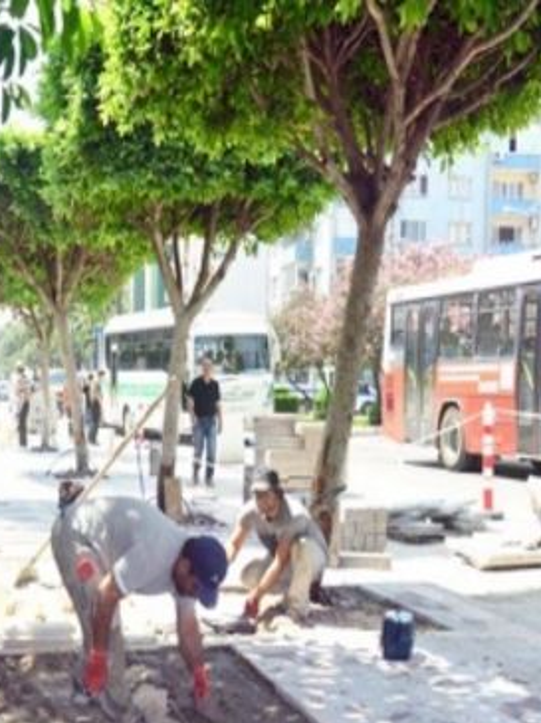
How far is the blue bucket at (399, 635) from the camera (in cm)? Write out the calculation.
Edge pixels: (397, 609), (397, 661)
True span ≈ 30.1 cm
Apparent span = 661 - 609 = 52 px
Focal length ≈ 1310 px
Depth = focal length · true span / apparent span = 1310 · 30.1 / 52 = 758.3 cm
